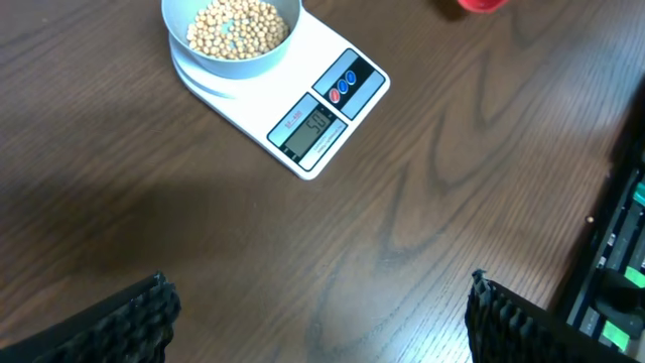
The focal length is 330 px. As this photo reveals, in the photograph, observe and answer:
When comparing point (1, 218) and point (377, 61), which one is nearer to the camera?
point (1, 218)

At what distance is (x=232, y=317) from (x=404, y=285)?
6.47 inches

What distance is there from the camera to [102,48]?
0.351 metres

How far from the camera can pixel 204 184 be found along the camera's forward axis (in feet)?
1.059

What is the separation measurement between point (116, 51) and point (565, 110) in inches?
20.84

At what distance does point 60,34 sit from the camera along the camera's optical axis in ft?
1.148

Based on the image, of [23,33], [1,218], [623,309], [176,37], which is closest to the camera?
[176,37]

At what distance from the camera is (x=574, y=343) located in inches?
2.47

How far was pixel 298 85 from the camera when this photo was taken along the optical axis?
1.116 ft

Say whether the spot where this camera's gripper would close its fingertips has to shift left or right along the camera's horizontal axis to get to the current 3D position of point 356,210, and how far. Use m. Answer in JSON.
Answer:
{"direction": "right", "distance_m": 0.033}

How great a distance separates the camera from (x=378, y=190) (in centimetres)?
34.3

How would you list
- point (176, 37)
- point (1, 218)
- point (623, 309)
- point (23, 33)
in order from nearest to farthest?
point (176, 37) < point (1, 218) < point (623, 309) < point (23, 33)

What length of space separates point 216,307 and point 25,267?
0.169 metres

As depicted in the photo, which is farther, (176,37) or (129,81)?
(129,81)

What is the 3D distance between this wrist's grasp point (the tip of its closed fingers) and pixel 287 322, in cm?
22.6

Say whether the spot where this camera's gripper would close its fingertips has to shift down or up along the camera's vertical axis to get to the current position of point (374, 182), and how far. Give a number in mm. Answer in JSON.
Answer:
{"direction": "up", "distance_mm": 33}

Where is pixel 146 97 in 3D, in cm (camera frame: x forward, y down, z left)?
(34.1, -8.8, 18.7)

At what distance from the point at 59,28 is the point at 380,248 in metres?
0.415

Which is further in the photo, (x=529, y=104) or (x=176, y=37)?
(x=529, y=104)

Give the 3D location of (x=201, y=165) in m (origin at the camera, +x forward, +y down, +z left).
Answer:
(0.328, -0.016, 0.124)

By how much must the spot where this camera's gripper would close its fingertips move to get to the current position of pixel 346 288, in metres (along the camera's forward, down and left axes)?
(0.217, 0.069, -0.021)

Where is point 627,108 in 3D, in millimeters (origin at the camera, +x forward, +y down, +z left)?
(413, -93, -385)

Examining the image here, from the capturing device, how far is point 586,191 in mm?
373

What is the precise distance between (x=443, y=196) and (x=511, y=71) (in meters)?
0.196

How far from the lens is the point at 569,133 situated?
39.2cm

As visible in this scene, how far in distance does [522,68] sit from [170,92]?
16.60 inches

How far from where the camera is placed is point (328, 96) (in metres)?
0.344
